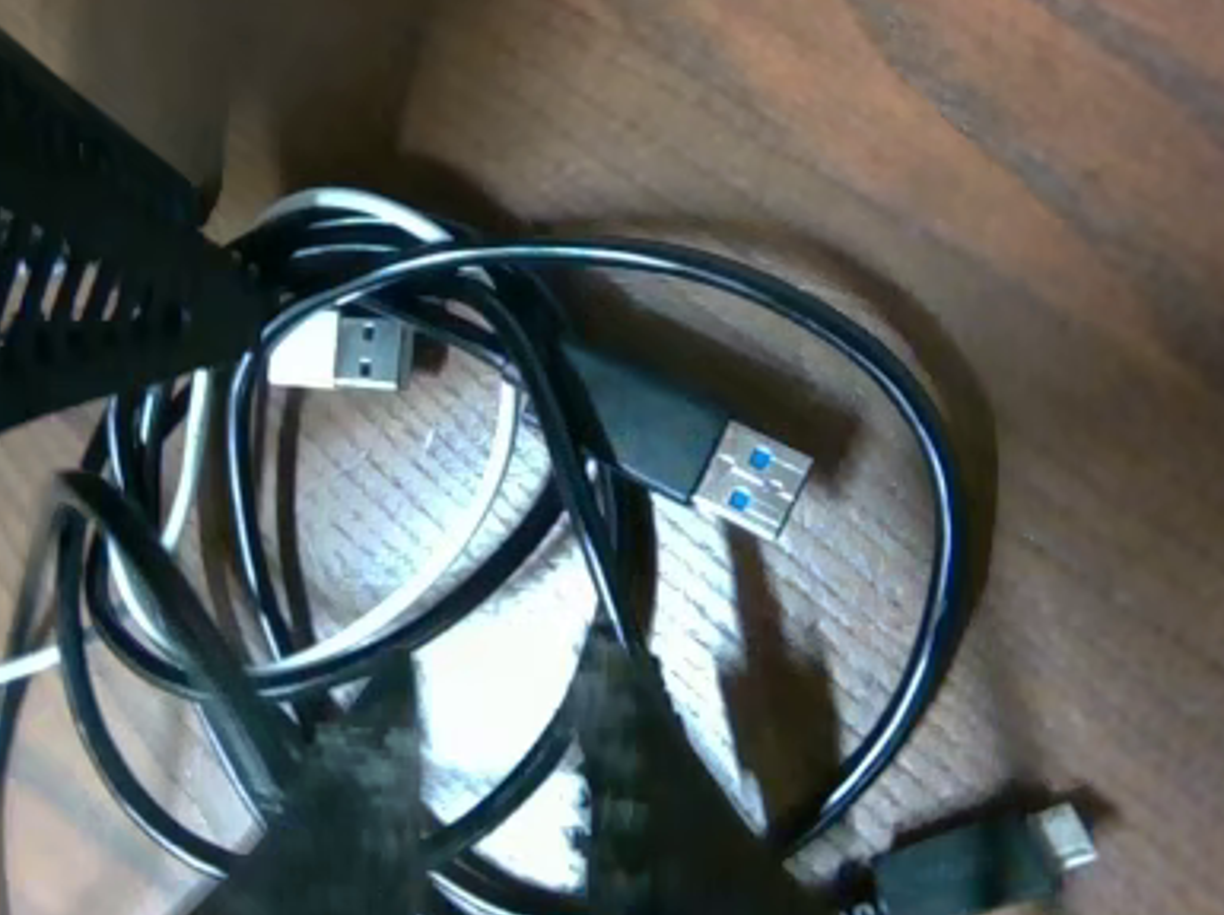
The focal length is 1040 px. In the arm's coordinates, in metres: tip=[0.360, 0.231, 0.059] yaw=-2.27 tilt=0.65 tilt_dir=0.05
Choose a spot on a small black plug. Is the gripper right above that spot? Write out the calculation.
Small black plug: pixel (977, 856)
Going straight down, the gripper lands at: (683, 628)
Offset right in the image ≈ 0.039 m
Offset up in the image ≈ -0.025 m
Image right, in the arm's axes = (cos(yaw), sin(yaw)) = (cos(-2.27), sin(-2.27)) = (-0.644, -0.765)
Image up, in the arm's axes = (-sin(yaw), cos(yaw)) = (0.765, -0.644)
Move = offset right × image right + offset up × image up = 0.039 × (-0.644, -0.765) + (-0.025) × (0.765, -0.644) = (-0.044, -0.014) m
Goal = tip + move = (0.360, 0.231) + (-0.044, -0.014) = (0.316, 0.217) m
Distance to move = √((-0.044)² + (-0.014)²) = 0.046 m
Lined up (within 0.02 m)? 0.046 ≥ 0.02, so no
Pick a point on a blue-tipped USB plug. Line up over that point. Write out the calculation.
Blue-tipped USB plug: pixel (723, 462)
Going straight down, the gripper lands at: (683, 628)
Offset right in the image ≈ 0.009 m
Offset up in the image ≈ 0.026 m
Image right, in the arm's axes = (cos(yaw), sin(yaw)) = (cos(-2.27), sin(-2.27)) = (-0.644, -0.765)
Image up, in the arm's axes = (-sin(yaw), cos(yaw)) = (0.765, -0.644)
Move = offset right × image right + offset up × image up = 0.009 × (-0.644, -0.765) + 0.026 × (0.765, -0.644) = (0.014, -0.024) m
Goal = tip + move = (0.360, 0.231) + (0.014, -0.024) = (0.374, 0.207) m
Distance to move = √(0.014² + (-0.024)²) = 0.028 m
Lined up to begin with (within 0.02 m)? 0.028 ≥ 0.02, so no
